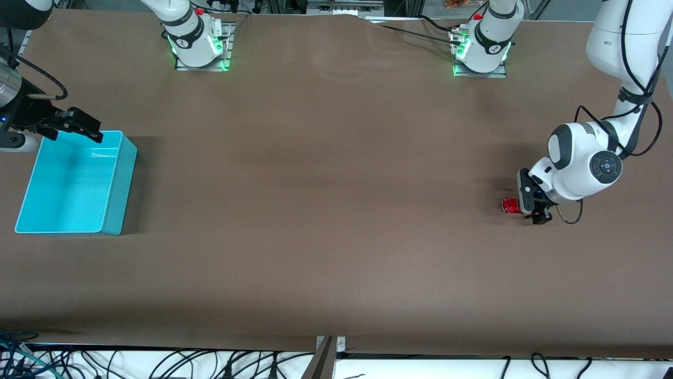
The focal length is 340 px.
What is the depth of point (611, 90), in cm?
122.7
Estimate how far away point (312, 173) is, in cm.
112.1
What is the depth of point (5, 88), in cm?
50.4
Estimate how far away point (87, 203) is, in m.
1.089
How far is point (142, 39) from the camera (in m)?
1.293
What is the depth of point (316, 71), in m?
1.229
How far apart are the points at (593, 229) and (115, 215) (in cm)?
147.2
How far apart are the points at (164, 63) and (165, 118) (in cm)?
23.0
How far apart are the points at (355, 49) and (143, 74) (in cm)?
77.5
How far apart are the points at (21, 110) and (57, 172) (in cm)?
69.5
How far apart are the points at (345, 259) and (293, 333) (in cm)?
25.4
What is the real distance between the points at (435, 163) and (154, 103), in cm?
99.5
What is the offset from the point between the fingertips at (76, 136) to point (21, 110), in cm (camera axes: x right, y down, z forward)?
2.8, -1.8, -15.3
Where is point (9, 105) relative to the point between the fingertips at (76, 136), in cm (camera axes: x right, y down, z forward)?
1.1, -2.5, -15.4
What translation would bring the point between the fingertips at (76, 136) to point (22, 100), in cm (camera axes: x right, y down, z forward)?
3.3, -3.3, -15.5
